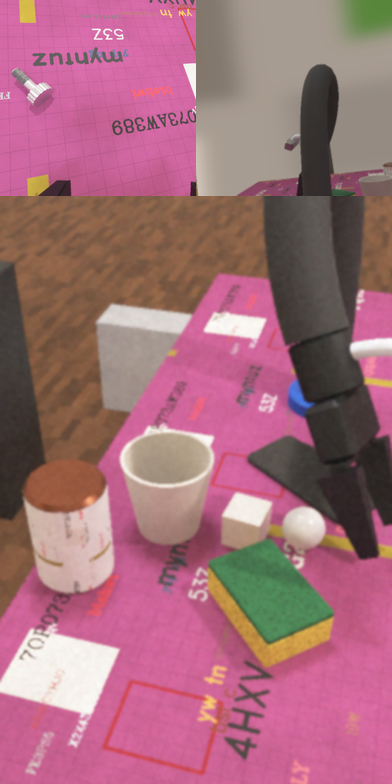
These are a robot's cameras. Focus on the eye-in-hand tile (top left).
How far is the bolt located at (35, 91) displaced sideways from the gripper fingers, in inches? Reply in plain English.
The sideways correction needed to align the end effector with the bolt located at (35, 91) is 3.4 in left.

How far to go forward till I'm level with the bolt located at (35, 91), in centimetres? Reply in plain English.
Projected onto the approach axis, the distance from the fingertips to the bolt located at (35, 91) comes to 6.0 cm.

